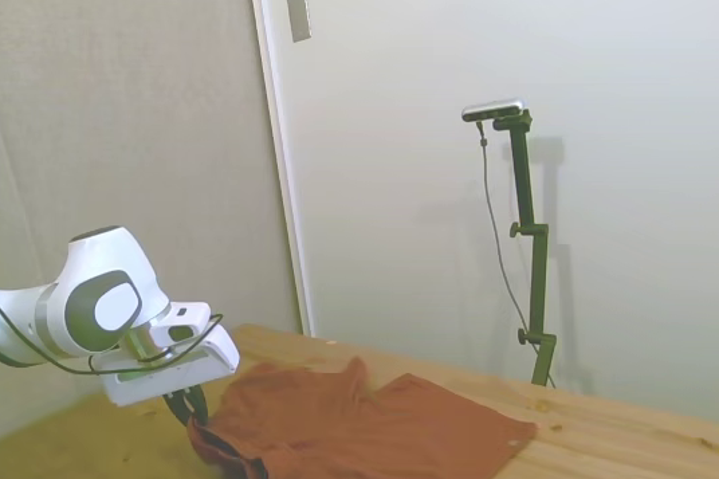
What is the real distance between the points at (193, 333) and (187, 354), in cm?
5.1
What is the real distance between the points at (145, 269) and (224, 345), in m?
0.150
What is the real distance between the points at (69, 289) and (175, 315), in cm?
15.6
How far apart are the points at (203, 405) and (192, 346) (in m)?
0.120
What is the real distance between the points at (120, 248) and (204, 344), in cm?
16.9
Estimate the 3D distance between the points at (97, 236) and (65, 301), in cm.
10.0
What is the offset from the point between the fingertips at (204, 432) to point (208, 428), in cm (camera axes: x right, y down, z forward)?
0.8, -0.9, -0.8
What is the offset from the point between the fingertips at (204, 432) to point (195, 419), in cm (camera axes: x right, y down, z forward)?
-0.9, -2.7, -2.3
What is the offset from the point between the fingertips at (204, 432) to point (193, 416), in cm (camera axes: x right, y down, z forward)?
-1.0, -3.2, -2.5
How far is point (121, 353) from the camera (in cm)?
76.7
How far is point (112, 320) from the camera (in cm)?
63.2
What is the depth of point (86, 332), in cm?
60.8
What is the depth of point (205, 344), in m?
0.733
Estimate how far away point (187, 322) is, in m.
0.721
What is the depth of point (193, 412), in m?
0.795
